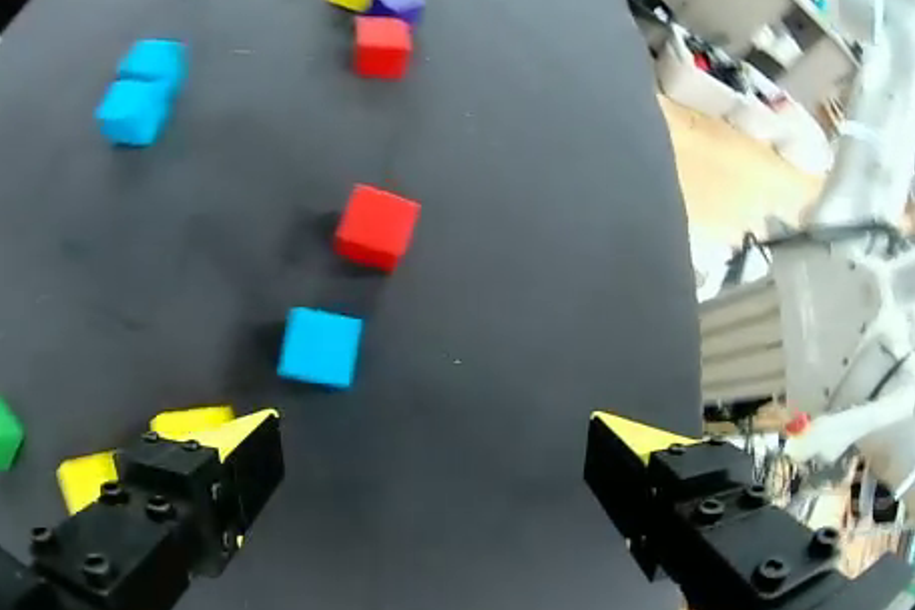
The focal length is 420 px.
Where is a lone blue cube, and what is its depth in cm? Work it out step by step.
Position in the image: (320, 348)
Endpoints: (283, 341), (358, 355)
Span in pixels = sqrt((358 - 283)^2 + (355 - 341)^2) = 76 px
True span: about 3.3 cm
Distance = focal length * true span / span in pixels = 420 * 3.3 / 76 = 18.2 cm
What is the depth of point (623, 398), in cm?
22.5
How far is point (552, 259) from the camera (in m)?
0.246
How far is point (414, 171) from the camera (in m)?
0.246
